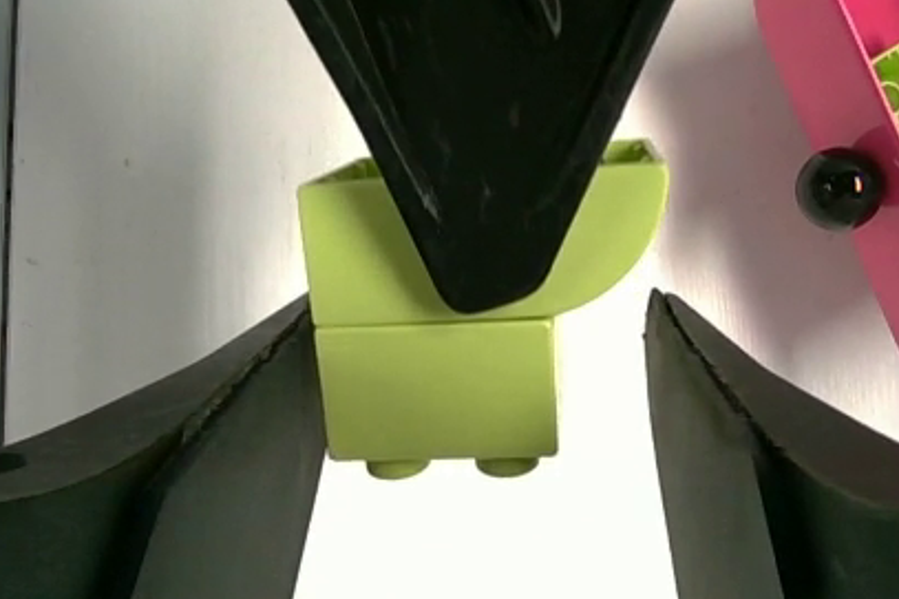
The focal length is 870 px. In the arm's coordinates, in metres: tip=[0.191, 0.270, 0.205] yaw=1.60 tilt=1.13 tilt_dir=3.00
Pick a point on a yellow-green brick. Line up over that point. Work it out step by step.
Yellow-green brick: at (429, 385)
Spot straight below the gripper: (491, 312)
Offset right in the picture ≈ -0.017 m
Offset up in the picture ≈ -0.012 m
Picture right, in the arm's axes = (cos(yaw), sin(yaw)) = (cos(1.60), sin(1.60)) = (-0.029, 1.000)
Picture up, in the arm's axes = (-sin(yaw), cos(yaw)) = (-1.000, -0.029)
Move = offset right × picture right + offset up × picture up = -0.017 × (-0.029, 1.000) + (-0.012) × (-1.000, -0.029) = (0.012, -0.017) m
Target = tip + move = (0.191, 0.270) + (0.012, -0.017) = (0.203, 0.253) m
Distance to move = √(0.012² + (-0.017)²) = 0.021 m
Already lined up (within 0.02 m)? 0.021 ≥ 0.02, so no
